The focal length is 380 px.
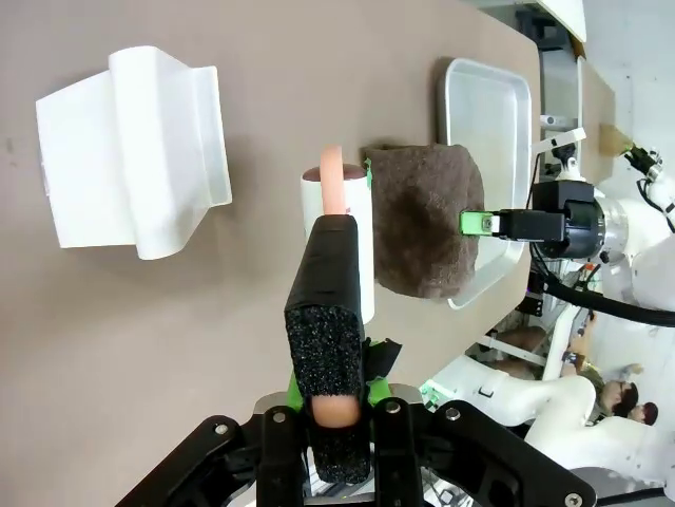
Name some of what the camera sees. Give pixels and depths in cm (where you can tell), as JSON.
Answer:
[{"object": "lint roller", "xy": [360, 243]}, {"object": "towel", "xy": [423, 218], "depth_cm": 35.6}]

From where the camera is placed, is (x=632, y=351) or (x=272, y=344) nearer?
(x=272, y=344)

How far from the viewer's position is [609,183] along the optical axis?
8.768 ft

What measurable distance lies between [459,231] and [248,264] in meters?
0.20

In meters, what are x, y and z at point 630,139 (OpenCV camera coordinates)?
(1.687, -0.785, 1.710)

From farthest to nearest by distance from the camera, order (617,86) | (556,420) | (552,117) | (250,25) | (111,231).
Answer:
(617,86)
(552,117)
(556,420)
(250,25)
(111,231)

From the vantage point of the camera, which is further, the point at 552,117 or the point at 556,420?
the point at 552,117

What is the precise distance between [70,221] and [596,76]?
2388 mm

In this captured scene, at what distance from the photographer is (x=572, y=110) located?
115.01 inches

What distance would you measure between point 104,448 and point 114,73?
0.29m

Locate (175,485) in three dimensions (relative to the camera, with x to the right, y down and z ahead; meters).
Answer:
(-0.042, 0.053, 0.079)

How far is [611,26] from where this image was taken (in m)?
2.40

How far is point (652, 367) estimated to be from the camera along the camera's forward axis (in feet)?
9.41

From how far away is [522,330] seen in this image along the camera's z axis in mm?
2629

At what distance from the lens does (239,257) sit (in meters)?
0.32

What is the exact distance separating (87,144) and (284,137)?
17.6 cm

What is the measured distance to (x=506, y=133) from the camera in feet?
2.03

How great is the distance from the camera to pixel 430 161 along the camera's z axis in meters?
0.34
